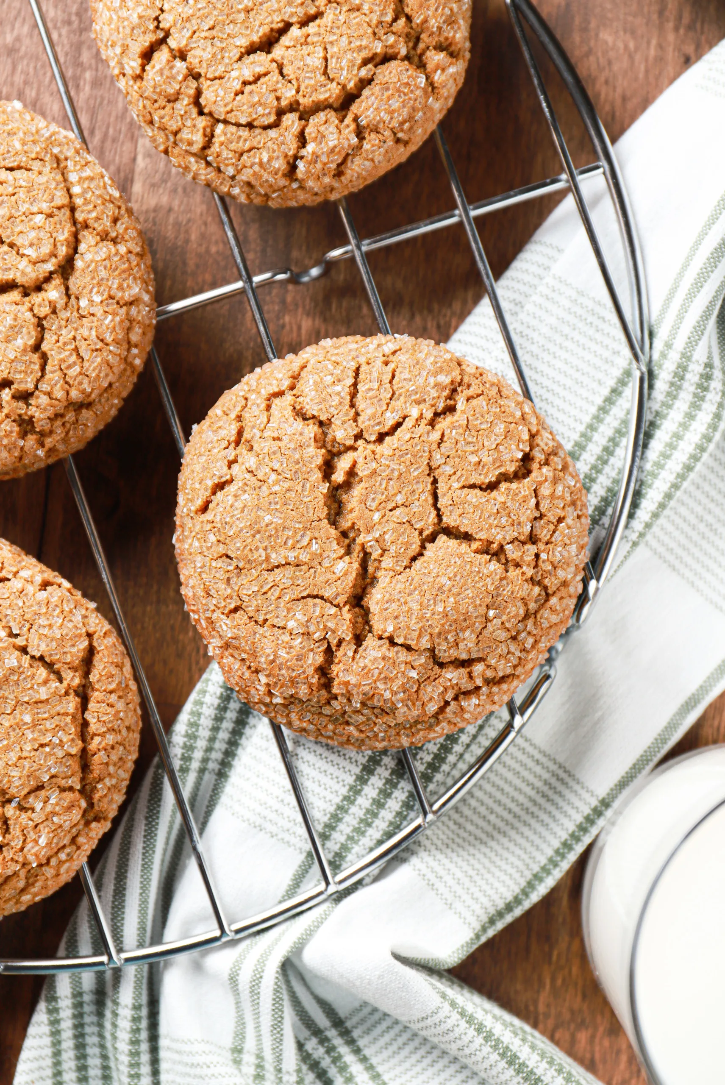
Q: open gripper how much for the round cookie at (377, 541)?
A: Maybe 76 mm.
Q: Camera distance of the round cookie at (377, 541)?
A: Its depth is about 253 mm.
